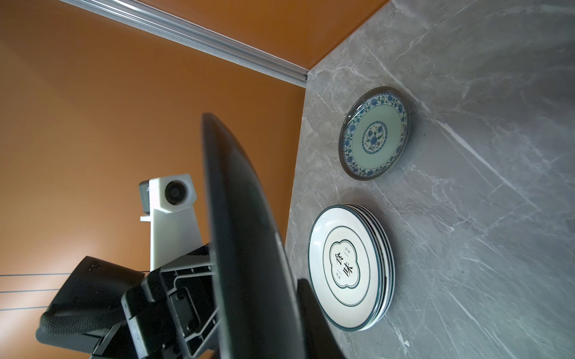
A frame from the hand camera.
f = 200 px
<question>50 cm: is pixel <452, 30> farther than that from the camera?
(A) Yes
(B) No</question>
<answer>(B) No</answer>
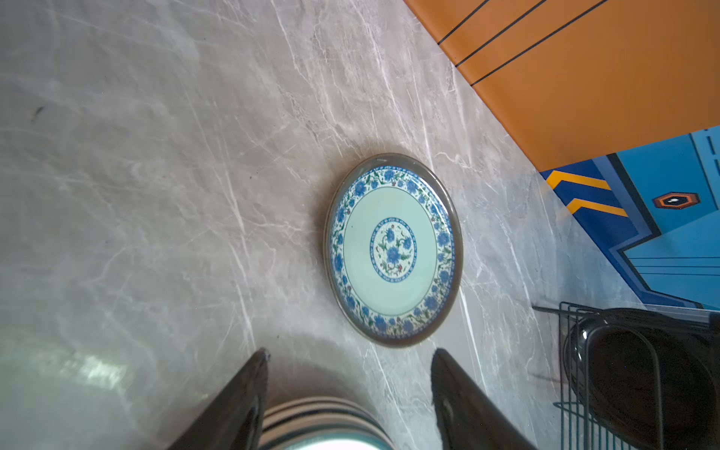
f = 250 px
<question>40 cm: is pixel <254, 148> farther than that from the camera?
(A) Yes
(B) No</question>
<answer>(B) No</answer>
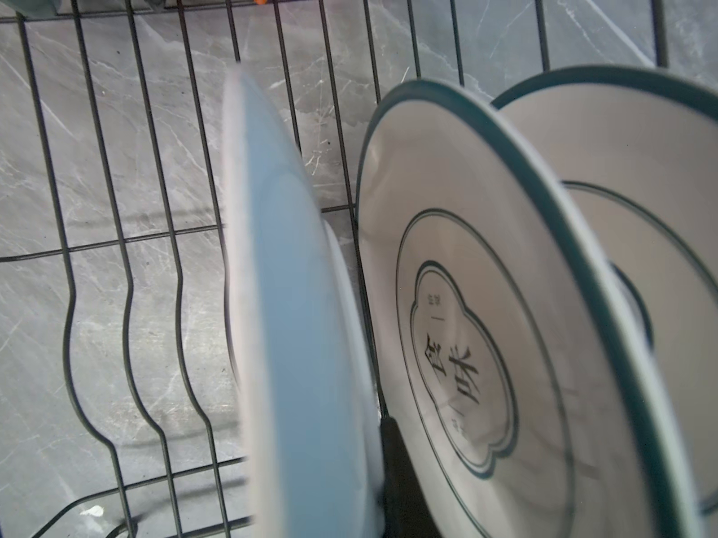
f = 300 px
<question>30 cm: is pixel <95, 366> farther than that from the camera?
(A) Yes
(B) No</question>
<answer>(B) No</answer>
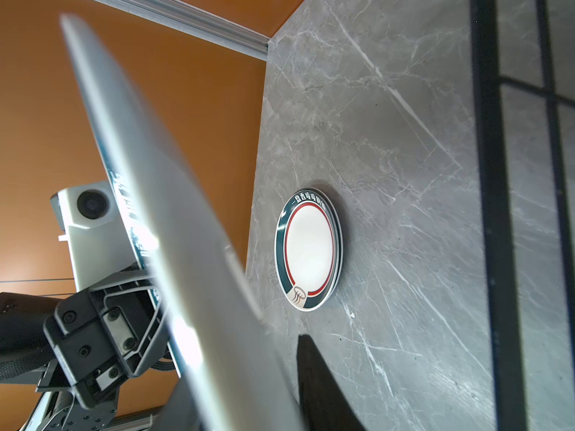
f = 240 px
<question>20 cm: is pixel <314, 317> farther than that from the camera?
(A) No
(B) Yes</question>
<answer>(B) Yes</answer>
